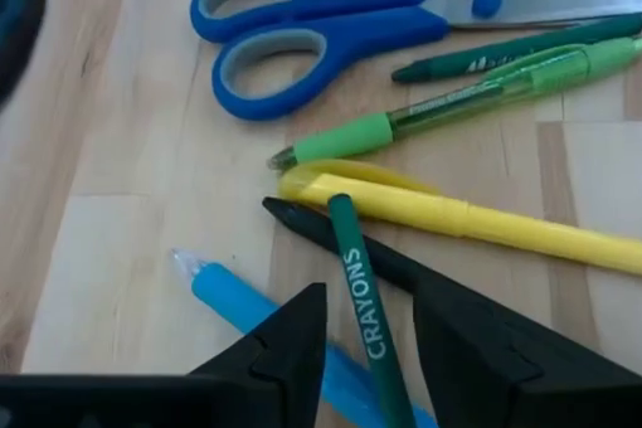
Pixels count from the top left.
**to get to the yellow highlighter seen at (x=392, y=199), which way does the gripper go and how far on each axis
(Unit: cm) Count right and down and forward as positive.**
[0.8, -2.0, 3.1]

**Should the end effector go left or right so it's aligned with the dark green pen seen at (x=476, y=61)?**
right

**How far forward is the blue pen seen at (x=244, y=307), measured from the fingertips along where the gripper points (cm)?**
1.0

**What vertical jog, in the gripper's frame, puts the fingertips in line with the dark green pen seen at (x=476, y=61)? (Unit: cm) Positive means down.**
-6.3

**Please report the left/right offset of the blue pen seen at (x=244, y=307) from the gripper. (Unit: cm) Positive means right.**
-3.7

